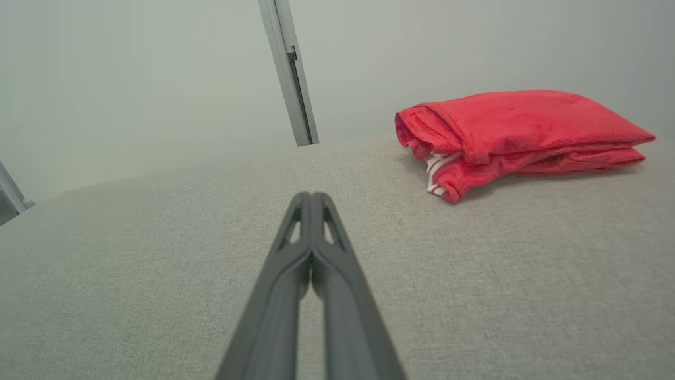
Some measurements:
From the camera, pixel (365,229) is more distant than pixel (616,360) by twelve centimetres.
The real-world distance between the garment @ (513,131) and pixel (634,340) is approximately nineteen centimetres.
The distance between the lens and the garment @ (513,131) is thirty-two centimetres.
